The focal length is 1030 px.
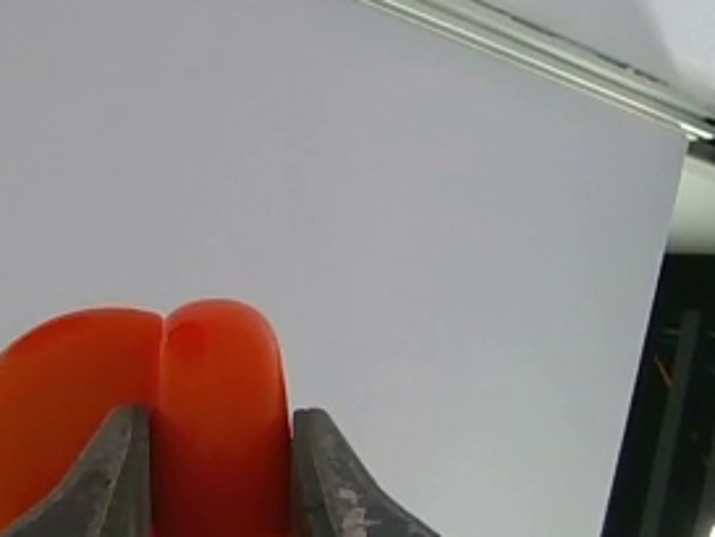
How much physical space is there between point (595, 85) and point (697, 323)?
5.339 ft

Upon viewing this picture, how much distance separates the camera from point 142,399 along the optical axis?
0.151m

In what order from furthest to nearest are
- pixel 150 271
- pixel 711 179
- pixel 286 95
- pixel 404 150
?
pixel 711 179, pixel 404 150, pixel 286 95, pixel 150 271

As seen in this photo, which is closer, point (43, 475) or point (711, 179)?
point (43, 475)

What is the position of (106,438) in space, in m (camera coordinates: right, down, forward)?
(-0.032, 0.022, 0.126)

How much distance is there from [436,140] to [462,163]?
37mm

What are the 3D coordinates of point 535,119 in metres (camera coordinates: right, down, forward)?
(0.169, -0.144, 1.023)

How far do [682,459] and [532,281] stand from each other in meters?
1.615

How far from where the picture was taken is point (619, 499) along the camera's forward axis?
2.567 metres

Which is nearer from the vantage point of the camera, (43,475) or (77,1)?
(43,475)

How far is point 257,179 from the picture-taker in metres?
0.867

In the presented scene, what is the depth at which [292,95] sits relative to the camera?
2.890ft

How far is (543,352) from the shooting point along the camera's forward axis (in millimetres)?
1044

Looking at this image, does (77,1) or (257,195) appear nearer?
(77,1)

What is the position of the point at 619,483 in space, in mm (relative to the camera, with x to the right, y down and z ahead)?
(634, 529, 2579)

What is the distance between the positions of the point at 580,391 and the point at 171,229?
477 mm

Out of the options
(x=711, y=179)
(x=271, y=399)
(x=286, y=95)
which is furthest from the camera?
(x=711, y=179)

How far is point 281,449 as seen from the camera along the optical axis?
0.461 ft

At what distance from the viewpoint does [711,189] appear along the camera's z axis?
180.6cm

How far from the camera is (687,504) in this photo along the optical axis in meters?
2.444

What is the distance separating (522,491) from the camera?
3.400 ft

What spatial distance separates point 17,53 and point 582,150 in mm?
569

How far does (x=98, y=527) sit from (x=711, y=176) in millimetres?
1720
